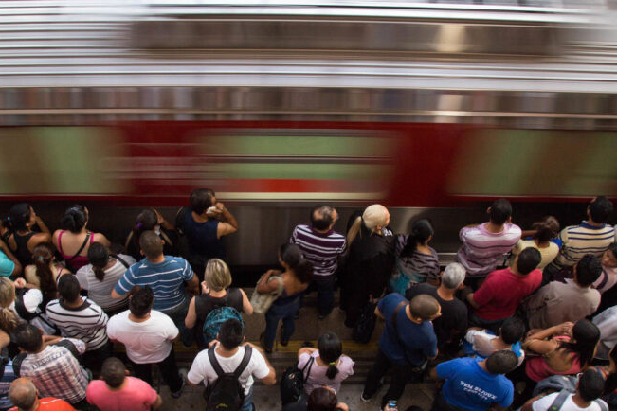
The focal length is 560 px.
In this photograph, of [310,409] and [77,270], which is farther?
[77,270]

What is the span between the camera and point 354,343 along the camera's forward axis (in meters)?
5.40

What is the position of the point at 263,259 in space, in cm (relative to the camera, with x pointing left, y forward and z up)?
(46, 561, -54)

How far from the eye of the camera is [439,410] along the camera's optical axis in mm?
4256

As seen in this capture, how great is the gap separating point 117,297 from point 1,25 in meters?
2.32

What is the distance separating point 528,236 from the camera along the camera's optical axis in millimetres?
5320

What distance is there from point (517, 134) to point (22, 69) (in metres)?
3.89

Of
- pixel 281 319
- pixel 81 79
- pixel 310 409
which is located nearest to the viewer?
pixel 310 409

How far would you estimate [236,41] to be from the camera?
4.27 metres

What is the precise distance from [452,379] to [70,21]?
12.8 feet

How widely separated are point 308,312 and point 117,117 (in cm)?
268

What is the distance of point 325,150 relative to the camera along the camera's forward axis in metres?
4.65

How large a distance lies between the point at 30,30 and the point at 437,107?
319cm

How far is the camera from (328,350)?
366 cm

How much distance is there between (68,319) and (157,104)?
1.69 m

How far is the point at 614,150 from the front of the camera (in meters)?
5.05

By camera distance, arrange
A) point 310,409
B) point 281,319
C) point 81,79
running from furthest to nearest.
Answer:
point 281,319 → point 81,79 → point 310,409

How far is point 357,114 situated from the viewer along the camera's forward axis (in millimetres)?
4420

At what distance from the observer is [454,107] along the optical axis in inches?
176

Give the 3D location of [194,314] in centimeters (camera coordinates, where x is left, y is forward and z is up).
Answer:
(83, 403, -80)

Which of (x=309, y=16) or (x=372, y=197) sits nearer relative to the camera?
(x=309, y=16)

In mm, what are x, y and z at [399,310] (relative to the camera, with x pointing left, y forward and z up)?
(-636, 4049, -745)

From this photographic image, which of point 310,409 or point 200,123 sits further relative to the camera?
point 200,123
